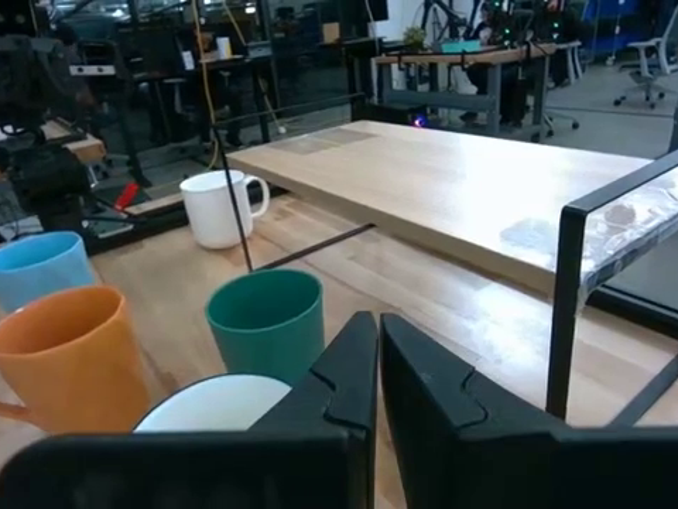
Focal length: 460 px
[request] If you extend the line from the teal-green cup through the orange mug beyond the orange mug, does it keep heading left or right horizontally?
[reply] left
[request] Where should a highlight box go to cover the orange mug, left or right?
[reply] left
[request] Would you disagree or agree that, from the camera's view, the teal-green cup is not on the gripper's left?
[reply] disagree
